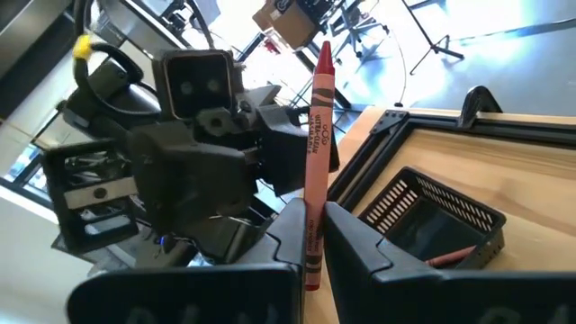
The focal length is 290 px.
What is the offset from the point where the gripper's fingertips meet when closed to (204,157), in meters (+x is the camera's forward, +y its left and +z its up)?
(0.028, 0.052, 0.021)

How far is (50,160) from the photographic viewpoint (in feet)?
0.499

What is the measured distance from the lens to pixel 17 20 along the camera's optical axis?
7.676ft

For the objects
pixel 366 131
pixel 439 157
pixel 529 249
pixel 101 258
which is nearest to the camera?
pixel 529 249

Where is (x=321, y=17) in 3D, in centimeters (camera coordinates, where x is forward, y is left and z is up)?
(224.7, -22.1, 112.1)

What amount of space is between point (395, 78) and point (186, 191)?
2621mm

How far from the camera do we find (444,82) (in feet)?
6.646

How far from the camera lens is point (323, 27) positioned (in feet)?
7.666

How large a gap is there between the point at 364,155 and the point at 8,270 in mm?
3327

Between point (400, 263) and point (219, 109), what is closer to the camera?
point (400, 263)

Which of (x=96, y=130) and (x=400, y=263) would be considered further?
(x=96, y=130)

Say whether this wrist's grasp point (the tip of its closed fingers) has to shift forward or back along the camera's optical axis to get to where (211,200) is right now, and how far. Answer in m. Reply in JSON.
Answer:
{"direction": "forward", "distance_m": 0.035}

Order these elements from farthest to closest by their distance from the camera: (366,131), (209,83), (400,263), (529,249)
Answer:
(366,131), (529,249), (209,83), (400,263)

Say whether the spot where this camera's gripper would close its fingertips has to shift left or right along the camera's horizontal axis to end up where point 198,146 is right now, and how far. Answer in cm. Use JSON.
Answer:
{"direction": "left", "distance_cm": 5.8}

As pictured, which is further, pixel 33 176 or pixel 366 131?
pixel 33 176

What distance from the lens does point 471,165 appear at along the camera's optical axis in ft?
1.308

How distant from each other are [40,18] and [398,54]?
3.106 m

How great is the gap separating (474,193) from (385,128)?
22.0 cm

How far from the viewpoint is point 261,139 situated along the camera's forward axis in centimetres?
19.6

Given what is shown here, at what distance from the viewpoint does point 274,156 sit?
18.2cm

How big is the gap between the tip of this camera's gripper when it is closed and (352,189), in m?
0.427

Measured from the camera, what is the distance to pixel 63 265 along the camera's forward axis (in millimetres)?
2620

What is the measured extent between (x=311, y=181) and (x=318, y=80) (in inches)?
1.29

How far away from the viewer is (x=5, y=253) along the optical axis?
8.060 ft

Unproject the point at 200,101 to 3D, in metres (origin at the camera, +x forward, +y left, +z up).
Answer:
(0.203, 0.065, 0.043)

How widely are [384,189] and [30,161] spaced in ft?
10.709

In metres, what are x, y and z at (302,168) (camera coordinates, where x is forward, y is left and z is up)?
(0.158, -0.005, -0.003)
